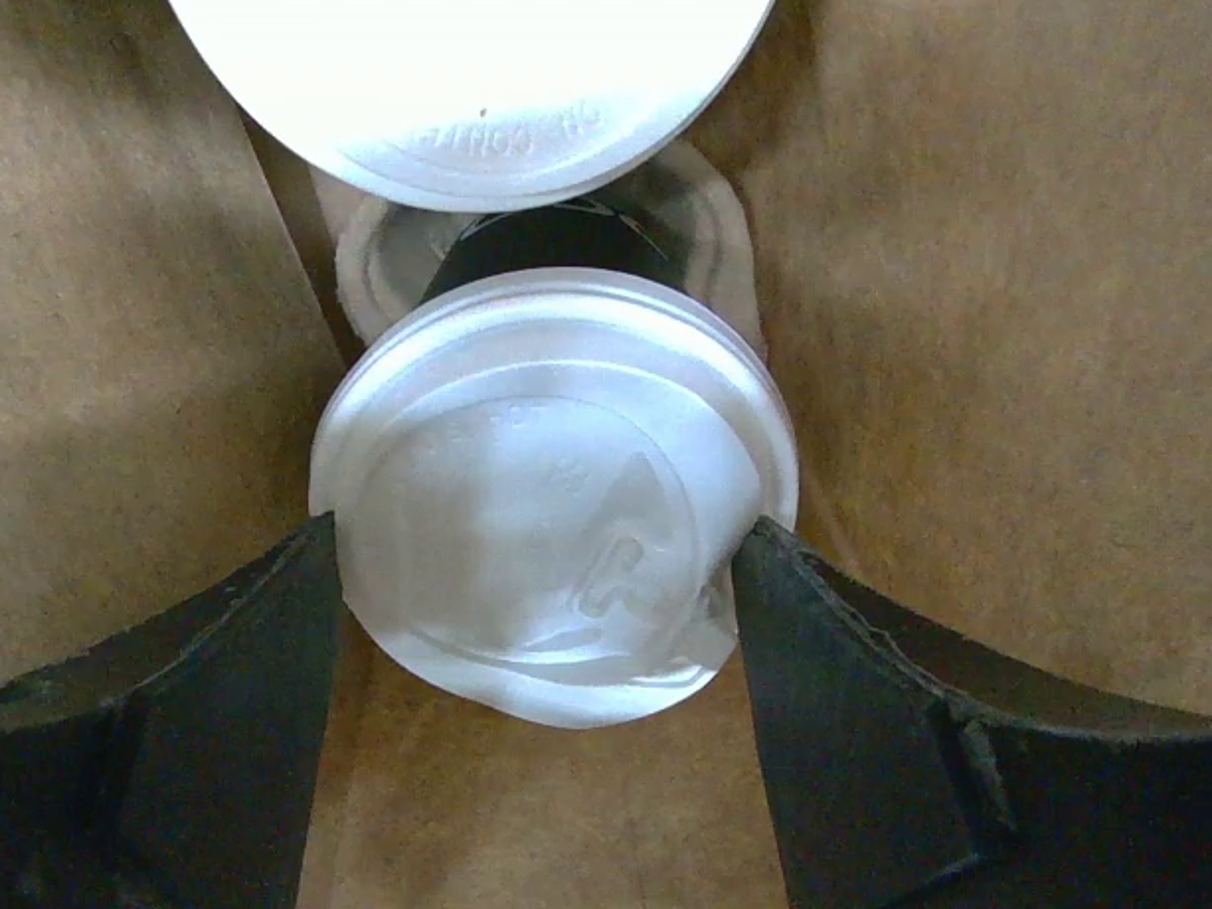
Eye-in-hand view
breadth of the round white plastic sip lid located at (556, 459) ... 7.0 cm
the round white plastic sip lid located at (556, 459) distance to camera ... 13.8 cm
